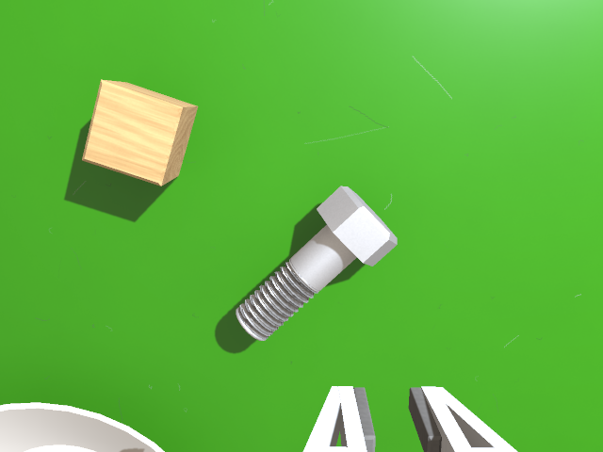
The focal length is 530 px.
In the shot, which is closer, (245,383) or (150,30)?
(150,30)

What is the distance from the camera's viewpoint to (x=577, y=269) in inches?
9.75

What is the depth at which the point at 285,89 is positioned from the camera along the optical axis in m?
0.23

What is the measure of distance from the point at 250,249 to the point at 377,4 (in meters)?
0.12

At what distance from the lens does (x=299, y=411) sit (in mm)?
266

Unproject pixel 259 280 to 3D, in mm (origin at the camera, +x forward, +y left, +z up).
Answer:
(250, 20, -26)

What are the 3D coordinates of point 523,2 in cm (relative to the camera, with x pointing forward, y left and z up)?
(22.1, -9.3, 9.4)

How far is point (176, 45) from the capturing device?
22.5 centimetres

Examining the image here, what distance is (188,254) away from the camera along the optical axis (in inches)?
9.72

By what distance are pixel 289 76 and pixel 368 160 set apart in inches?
1.99

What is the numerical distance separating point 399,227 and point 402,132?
0.142 feet

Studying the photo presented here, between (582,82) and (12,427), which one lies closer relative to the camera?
(582,82)

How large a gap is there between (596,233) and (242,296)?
0.551ft

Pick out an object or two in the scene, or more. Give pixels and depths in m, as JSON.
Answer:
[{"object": "cube", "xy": [138, 132], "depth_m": 0.202}, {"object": "bolt", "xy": [317, 262], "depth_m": 0.221}]

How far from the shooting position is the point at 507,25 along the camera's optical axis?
8.77 inches

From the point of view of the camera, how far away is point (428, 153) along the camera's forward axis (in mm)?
235

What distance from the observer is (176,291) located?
0.25 metres

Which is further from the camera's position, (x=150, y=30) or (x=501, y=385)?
(x=501, y=385)
